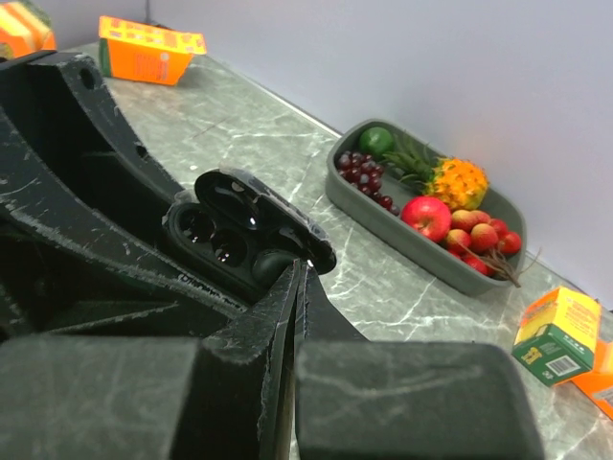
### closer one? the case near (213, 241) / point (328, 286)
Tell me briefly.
Should be the case near (213, 241).

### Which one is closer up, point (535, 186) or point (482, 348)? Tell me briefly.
It's point (482, 348).

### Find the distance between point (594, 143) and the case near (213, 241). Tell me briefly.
Approximately 678 millimetres.

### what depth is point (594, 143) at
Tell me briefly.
About 596 millimetres.

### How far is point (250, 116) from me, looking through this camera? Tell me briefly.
About 699 millimetres from the camera.

